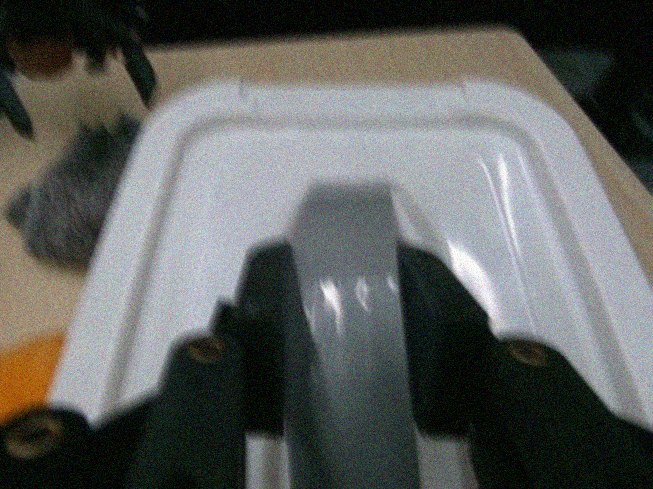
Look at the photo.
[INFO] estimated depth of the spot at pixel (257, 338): 0.072 m
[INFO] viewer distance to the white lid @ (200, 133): 0.178 m
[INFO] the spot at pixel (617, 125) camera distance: 1.534 m
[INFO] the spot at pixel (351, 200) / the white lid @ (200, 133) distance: 0.094 m
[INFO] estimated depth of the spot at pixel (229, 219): 0.162 m
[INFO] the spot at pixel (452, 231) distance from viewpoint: 0.165 m
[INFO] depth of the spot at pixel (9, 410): 0.174 m
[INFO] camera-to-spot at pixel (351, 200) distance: 0.112 m
